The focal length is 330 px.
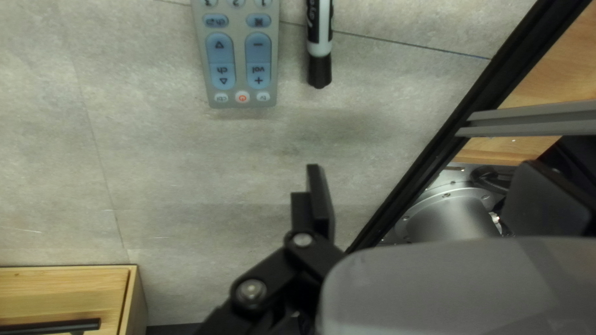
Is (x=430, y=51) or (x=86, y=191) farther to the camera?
(x=86, y=191)

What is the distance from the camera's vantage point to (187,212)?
0.36m

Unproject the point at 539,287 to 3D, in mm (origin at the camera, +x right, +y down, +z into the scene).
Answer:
(51, 25, 70)

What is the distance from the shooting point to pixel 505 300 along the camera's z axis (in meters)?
0.07

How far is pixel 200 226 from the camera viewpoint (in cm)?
38.5

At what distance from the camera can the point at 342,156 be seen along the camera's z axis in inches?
12.67

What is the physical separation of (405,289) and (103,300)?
435mm

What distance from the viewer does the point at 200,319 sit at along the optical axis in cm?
63.3

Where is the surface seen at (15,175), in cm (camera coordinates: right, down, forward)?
(-24.2, 0.5, 28.7)

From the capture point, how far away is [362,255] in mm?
81

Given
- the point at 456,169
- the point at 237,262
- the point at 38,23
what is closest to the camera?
the point at 38,23

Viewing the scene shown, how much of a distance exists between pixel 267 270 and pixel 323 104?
18.8cm

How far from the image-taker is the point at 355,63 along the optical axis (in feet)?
0.80

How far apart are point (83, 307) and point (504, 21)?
0.50 metres

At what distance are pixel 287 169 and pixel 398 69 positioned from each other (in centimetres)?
13.7

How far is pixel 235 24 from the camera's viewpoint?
18.6cm

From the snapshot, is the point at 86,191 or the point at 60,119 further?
the point at 86,191
